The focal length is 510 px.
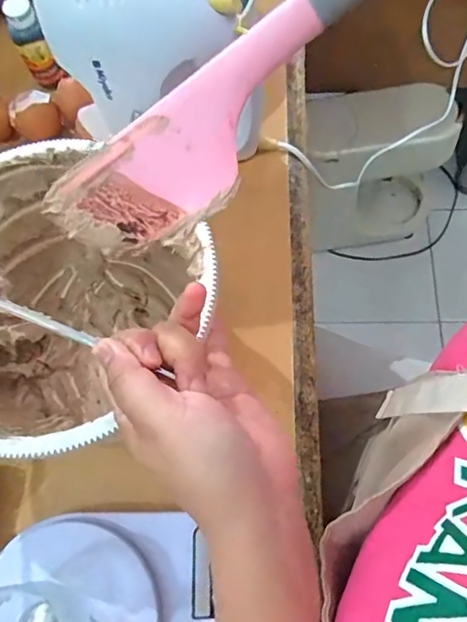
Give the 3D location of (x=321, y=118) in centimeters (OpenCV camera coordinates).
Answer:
(16.2, -35.2, 95.1)

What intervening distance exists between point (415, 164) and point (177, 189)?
845 millimetres

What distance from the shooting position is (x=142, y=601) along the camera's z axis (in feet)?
1.09

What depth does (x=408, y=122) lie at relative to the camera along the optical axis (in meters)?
0.97

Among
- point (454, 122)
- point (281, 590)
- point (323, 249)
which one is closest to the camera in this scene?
point (281, 590)

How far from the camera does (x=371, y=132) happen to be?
95.9cm

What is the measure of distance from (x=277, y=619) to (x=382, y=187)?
1.16m

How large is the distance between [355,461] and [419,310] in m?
0.74

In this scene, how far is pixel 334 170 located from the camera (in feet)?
3.22

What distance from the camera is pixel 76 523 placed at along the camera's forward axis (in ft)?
1.16

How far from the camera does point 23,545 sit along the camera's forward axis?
1.123ft

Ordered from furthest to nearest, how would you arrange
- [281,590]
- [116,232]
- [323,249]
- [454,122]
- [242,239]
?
[323,249]
[454,122]
[242,239]
[116,232]
[281,590]

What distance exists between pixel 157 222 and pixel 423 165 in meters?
0.87

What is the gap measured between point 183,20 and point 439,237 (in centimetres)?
104.4

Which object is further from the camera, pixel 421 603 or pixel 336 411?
pixel 336 411

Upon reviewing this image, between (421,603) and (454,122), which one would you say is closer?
(421,603)

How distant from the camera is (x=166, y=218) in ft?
1.09

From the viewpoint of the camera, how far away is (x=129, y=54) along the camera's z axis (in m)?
0.36

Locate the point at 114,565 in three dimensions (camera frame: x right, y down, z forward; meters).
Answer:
(-0.080, 0.172, 0.341)

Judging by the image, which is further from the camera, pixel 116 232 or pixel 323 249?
pixel 323 249

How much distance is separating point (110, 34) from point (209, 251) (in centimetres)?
16.1

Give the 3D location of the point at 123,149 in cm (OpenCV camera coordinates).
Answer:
(-6.7, -9.9, 32.4)

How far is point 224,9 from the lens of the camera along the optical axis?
13.78 inches
